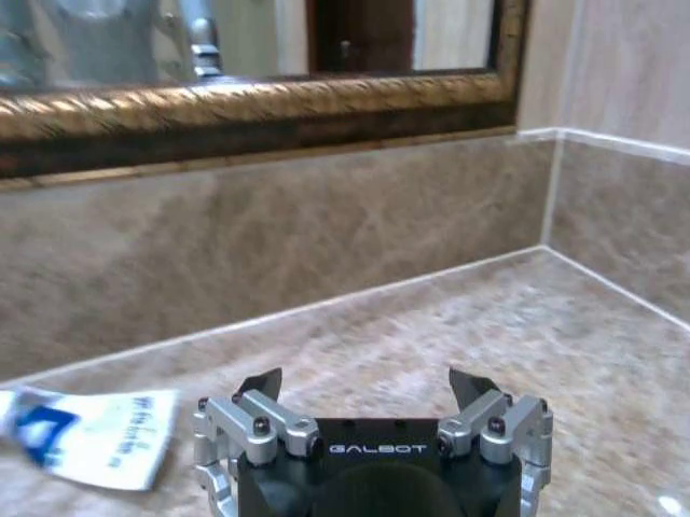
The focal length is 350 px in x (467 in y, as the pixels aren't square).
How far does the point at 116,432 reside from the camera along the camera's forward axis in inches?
9.70

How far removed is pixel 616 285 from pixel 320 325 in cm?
35.0

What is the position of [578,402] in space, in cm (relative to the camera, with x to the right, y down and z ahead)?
(18.7, 8.3, 28.2)

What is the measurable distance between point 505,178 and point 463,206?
65 mm

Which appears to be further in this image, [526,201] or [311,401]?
[526,201]

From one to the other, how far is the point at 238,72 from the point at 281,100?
42mm

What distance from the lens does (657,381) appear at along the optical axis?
29.7 centimetres

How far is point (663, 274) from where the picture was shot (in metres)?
0.365

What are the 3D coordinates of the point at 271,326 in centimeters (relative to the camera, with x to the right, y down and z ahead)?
(-8.0, 4.8, 36.5)

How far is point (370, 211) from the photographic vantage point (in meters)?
0.384

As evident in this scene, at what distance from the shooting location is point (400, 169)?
0.384m

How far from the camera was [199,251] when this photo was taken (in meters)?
0.333

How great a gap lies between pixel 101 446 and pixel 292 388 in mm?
138

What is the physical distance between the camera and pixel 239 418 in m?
0.137

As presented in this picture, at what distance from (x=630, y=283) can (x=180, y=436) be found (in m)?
0.475

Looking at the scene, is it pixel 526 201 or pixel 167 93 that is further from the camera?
pixel 526 201

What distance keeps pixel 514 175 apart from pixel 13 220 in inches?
20.06

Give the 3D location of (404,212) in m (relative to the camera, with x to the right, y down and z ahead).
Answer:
(0.065, -0.046, 0.401)

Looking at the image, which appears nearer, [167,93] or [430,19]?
[167,93]

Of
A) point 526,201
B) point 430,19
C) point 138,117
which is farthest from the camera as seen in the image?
point 526,201

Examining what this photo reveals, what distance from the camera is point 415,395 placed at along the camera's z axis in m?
0.291

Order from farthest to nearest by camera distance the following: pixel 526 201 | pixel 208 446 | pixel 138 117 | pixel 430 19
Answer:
pixel 526 201 > pixel 430 19 > pixel 138 117 > pixel 208 446

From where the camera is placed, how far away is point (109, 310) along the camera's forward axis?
1.044 feet
